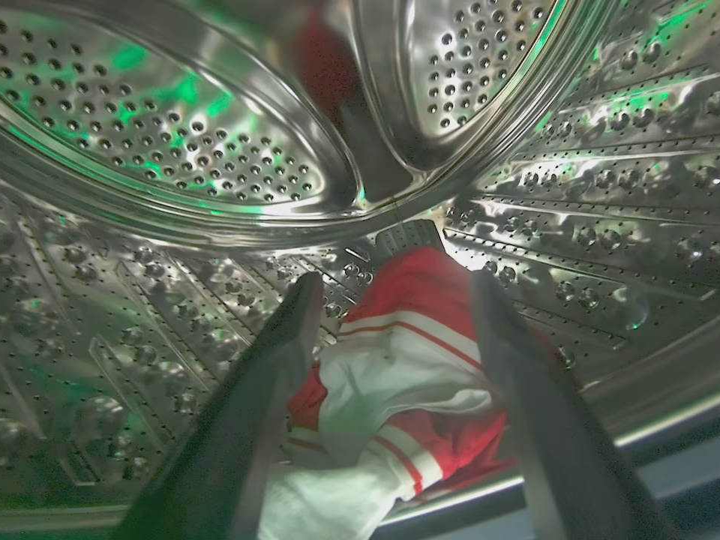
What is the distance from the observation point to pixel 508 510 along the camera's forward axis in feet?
0.458

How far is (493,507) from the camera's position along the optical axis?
0.143m

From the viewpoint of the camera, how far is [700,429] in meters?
0.111

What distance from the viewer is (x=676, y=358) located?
127 mm

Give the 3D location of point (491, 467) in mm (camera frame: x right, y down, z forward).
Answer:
(55, 83, 150)

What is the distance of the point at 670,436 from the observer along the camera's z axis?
0.118 m

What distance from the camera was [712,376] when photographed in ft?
0.375

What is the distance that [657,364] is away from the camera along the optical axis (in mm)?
134

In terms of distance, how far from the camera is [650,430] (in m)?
0.123

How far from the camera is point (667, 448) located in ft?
0.383

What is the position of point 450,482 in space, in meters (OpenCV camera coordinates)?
(0.038, 0.090, 0.154)
